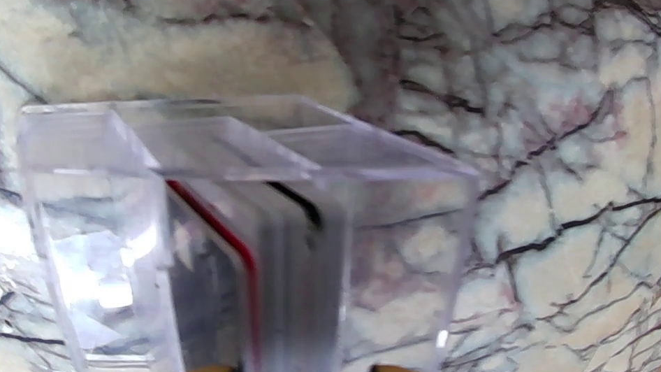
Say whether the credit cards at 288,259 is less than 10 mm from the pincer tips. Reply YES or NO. NO
